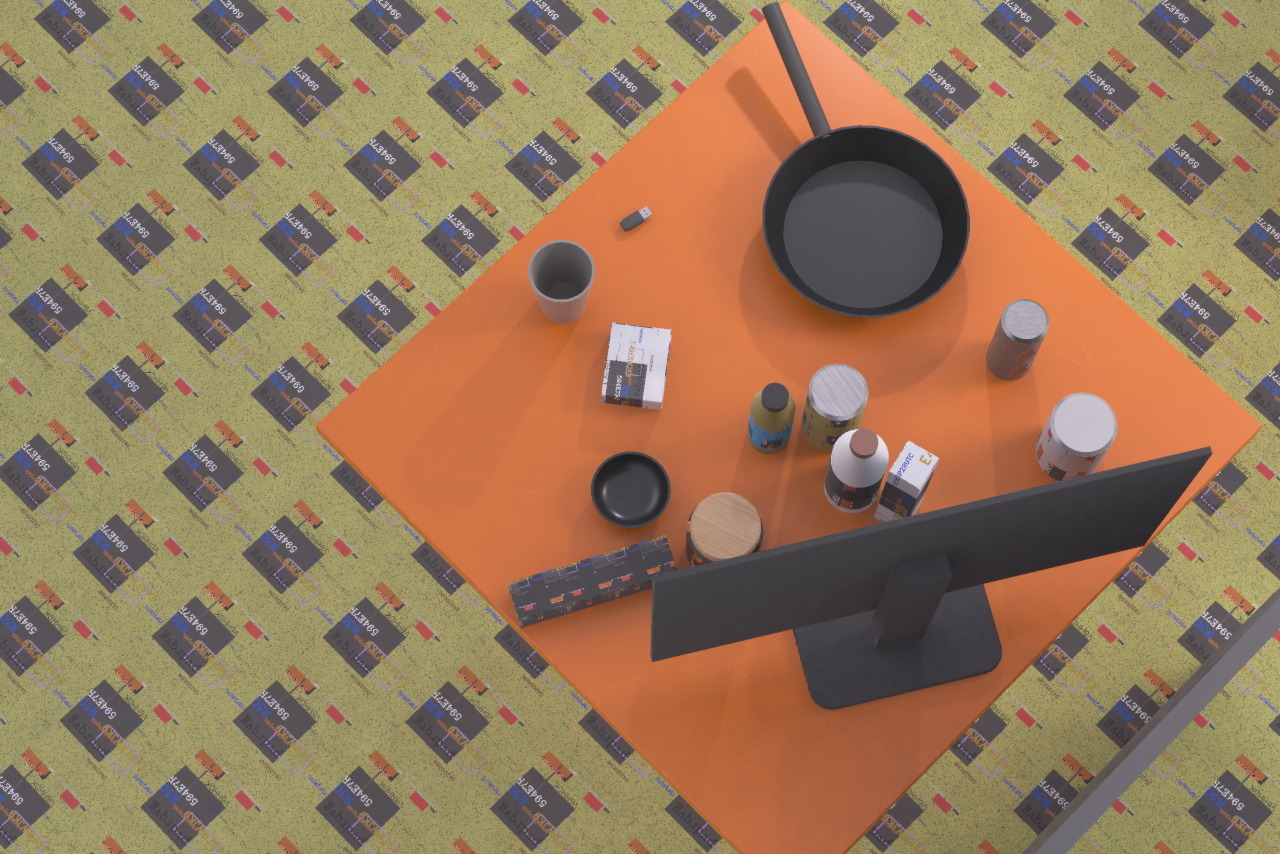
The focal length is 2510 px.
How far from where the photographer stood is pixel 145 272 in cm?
380.9

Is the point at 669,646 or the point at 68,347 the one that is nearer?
the point at 669,646

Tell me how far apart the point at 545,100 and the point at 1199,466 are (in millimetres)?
1697

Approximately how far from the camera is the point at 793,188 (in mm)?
2945

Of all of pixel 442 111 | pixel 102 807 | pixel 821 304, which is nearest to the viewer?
pixel 821 304

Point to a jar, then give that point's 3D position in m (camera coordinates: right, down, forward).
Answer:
(722, 529), at (0.090, 0.111, 2.731)

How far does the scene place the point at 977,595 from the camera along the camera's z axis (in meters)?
2.797

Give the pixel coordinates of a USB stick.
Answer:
(635, 219)

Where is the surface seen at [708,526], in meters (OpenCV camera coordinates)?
(0.075, 0.108, 2.732)

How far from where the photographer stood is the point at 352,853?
3541 mm

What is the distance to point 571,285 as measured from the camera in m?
2.915

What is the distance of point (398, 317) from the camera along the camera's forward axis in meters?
3.788

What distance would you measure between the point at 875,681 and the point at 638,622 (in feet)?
0.886

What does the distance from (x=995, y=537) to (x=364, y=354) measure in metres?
1.480

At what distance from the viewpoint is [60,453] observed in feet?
12.207

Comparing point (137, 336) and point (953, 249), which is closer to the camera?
point (953, 249)

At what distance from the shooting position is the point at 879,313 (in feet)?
9.410

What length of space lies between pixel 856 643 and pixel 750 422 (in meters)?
0.272

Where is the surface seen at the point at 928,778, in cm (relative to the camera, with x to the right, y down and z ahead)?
(41.1, 50.1, 357.7)
